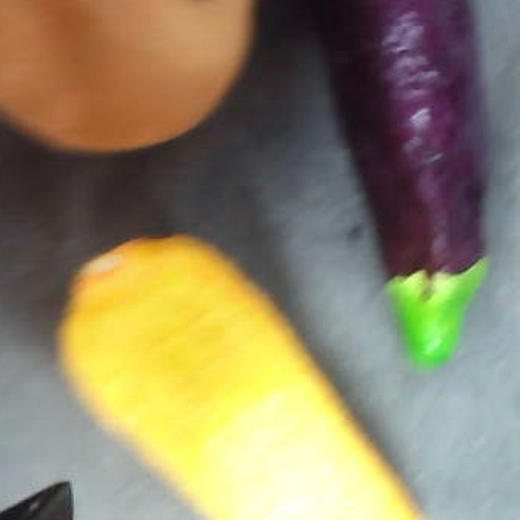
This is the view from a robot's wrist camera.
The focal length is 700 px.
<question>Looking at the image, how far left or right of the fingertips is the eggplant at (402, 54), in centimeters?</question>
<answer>Right 2.1 cm.</answer>
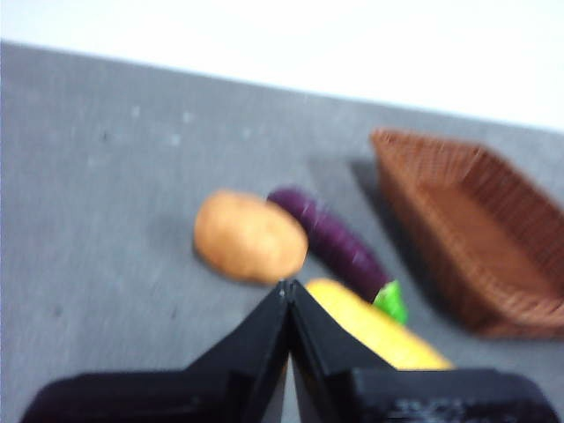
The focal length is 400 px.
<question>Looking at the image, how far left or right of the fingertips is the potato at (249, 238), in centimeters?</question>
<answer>Left 2.8 cm.</answer>
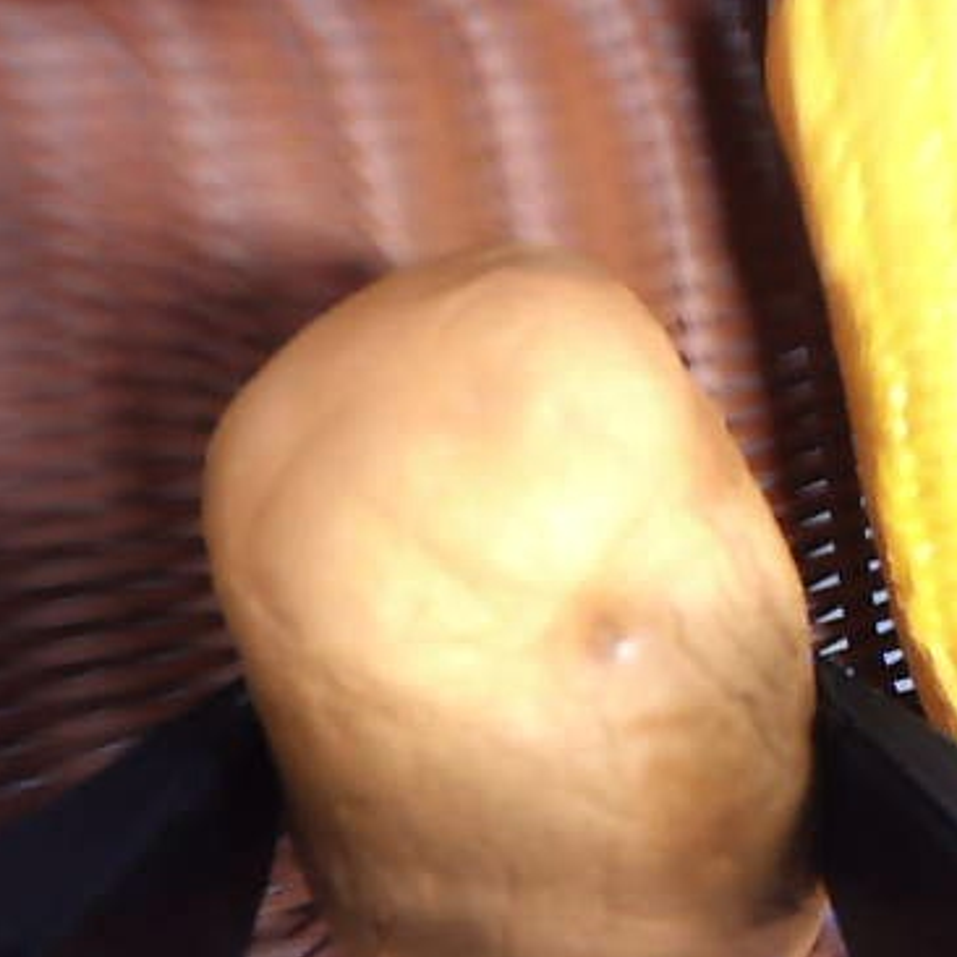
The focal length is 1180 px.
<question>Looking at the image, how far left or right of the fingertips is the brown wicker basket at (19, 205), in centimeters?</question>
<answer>Left 7.5 cm.</answer>
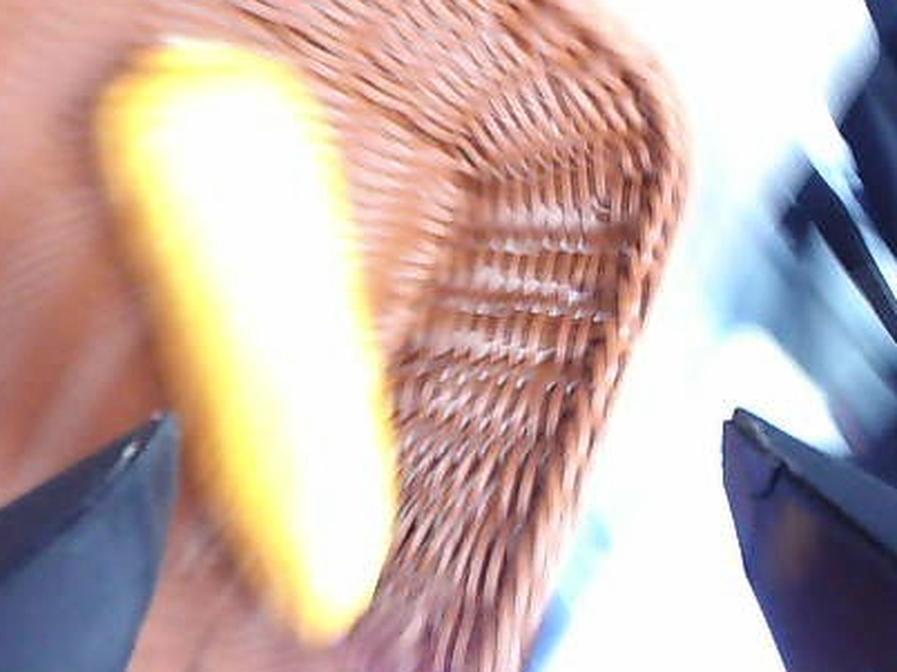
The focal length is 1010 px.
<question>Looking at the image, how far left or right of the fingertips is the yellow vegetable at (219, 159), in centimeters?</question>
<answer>Left 5.9 cm.</answer>
